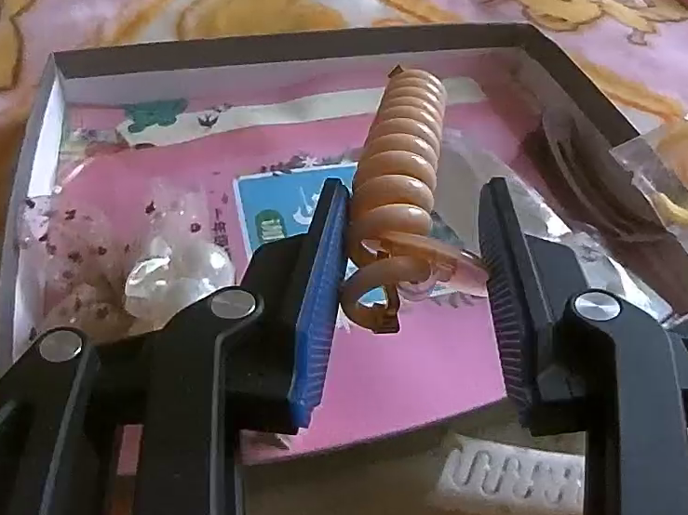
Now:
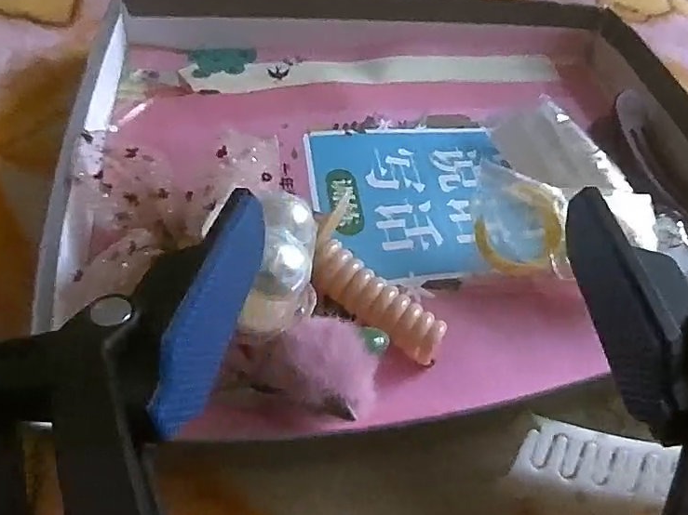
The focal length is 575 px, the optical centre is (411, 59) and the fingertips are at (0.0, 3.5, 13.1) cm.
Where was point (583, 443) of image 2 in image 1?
[505, 459]
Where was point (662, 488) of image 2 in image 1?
[580, 495]
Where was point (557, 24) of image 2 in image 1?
[479, 45]
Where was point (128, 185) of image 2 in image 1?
[71, 244]
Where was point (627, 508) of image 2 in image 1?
out of view
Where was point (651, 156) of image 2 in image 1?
[577, 168]
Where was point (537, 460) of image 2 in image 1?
[460, 478]
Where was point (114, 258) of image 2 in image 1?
[62, 315]
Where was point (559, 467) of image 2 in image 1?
[481, 483]
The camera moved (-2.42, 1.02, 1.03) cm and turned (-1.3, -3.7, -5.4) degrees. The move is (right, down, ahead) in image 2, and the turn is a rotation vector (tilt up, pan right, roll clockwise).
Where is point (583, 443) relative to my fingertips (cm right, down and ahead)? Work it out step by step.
Same point in image 1: (505, 459)
Lens distortion: too large to triangulate
Estimated depth ≈ 13.8 cm
Right of the camera ≈ 5.2 cm
Down from the camera ≈ 11.5 cm
From the fingertips = (right, down, depth) − fingertips = (5.2, 11.5, 13.8) − (0.0, 3.5, 13.1) = (5.2, 8.0, 0.7) cm
Is that point where the fingertips would close? no
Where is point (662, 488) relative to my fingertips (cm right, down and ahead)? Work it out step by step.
Same point in image 1: (580, 495)
Lens distortion: too large to triangulate
Estimated depth ≈ 11.8 cm
Right of the camera ≈ 7.2 cm
Down from the camera ≈ 12.3 cm
From the fingertips = (right, down, depth) − fingertips = (7.2, 12.3, 11.8) − (0.0, 3.5, 13.1) = (7.2, 8.8, -1.3) cm
Is that point where the fingertips would close? no
